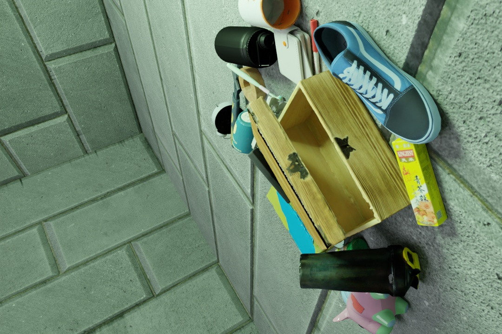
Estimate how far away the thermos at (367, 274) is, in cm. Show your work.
Edges: (299, 270), (420, 270)
Real size across the view ≈ 22.8 cm
Apparent size = 420 - 299 = 121 px
Focal length ≈ 430 px
Depth = focal length * real size / apparent size = 430 * 22.8 / 121 = 81.0 cm
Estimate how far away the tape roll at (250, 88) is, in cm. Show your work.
Edges: (243, 67), (254, 100)
Real size across the view ≈ 9.1 cm
Apparent size = sqrt((254 - 243)^2 + (100 - 67)^2) = 35 px
Depth = focal length * real size / apparent size = 430 * 9.1 / 35 = 111.8 cm
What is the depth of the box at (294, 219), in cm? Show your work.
Edges: (270, 187), (314, 253)
Real size across the view ≈ 20.8 cm
Apparent size = sqrt((314 - 270)^2 + (253 - 187)^2) = 79 px
Depth = focal length * real size / apparent size = 430 * 20.8 / 79 = 113.2 cm
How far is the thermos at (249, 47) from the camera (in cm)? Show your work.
Edges: (214, 46), (275, 48)
Real size across the view ≈ 13.6 cm
Apparent size = sqrt((275 - 214)^2 + (48 - 46)^2) = 61 px
Depth = focal length * real size / apparent size = 430 * 13.6 / 61 = 95.9 cm
